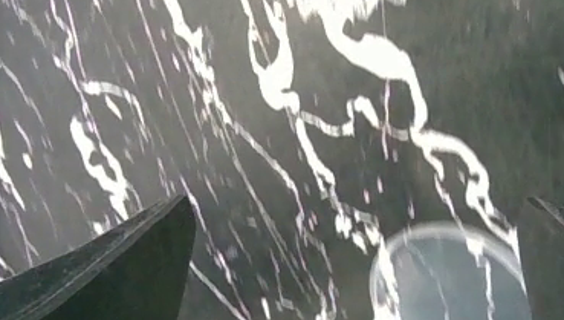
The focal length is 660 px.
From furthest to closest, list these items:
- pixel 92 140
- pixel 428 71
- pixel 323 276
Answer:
pixel 92 140 > pixel 323 276 > pixel 428 71

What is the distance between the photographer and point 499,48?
0.617 feet

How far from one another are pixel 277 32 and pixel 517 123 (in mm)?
91

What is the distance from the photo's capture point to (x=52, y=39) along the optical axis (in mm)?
319

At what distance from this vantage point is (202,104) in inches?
10.81

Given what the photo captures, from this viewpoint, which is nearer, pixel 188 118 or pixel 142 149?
pixel 188 118

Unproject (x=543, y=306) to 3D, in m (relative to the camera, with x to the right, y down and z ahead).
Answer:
(0.052, 0.029, 0.126)

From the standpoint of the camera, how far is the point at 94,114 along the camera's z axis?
323mm

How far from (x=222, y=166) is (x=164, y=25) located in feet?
0.203

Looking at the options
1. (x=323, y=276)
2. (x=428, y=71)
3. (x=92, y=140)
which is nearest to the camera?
(x=428, y=71)

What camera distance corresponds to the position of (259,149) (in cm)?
26.5

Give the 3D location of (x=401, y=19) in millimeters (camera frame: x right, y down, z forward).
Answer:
(38, -44, 204)

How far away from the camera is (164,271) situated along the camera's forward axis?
134 millimetres

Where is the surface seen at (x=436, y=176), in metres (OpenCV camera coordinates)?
(0.052, 0.006, 0.219)

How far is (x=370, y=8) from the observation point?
0.687 feet

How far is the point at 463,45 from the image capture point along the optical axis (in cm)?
19.4

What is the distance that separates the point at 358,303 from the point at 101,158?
0.148 metres

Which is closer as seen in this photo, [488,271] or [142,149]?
[488,271]

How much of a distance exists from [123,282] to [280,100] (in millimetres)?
146

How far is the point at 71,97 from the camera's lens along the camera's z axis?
32.8 centimetres

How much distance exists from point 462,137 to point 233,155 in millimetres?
103

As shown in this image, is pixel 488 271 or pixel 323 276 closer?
pixel 488 271

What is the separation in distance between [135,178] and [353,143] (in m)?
0.129
